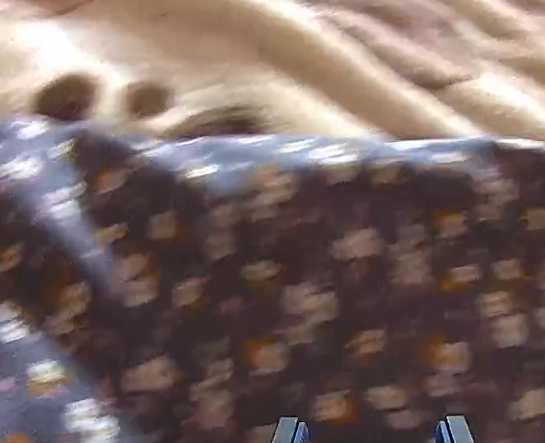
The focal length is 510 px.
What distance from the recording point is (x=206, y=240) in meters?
0.15

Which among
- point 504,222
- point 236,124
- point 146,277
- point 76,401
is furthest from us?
point 236,124

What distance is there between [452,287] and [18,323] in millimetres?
133

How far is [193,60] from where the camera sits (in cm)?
24.4

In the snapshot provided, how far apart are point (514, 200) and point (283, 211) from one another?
0.265 ft

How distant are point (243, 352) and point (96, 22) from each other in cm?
20.9

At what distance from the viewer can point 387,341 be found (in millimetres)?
147

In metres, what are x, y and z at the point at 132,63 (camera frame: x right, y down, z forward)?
(-0.071, -0.079, 0.238)

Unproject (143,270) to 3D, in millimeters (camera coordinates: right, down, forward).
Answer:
(-38, 13, 143)

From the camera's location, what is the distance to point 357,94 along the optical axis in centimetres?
23.9

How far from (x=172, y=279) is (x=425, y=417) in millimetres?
82

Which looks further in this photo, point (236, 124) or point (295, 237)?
point (236, 124)

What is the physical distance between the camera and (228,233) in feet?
0.49

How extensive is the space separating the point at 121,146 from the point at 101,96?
2.52 inches

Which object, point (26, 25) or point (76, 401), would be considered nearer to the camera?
point (76, 401)

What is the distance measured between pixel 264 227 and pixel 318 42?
0.14m

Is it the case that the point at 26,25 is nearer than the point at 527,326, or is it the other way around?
the point at 527,326

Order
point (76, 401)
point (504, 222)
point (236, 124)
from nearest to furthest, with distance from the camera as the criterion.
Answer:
point (76, 401) → point (504, 222) → point (236, 124)

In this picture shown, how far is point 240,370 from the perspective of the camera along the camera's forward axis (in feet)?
0.45

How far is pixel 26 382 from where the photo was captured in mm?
116

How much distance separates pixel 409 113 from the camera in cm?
23.7

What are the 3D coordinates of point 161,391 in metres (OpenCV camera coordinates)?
(-0.030, 0.043, 0.126)

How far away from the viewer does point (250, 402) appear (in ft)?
0.43
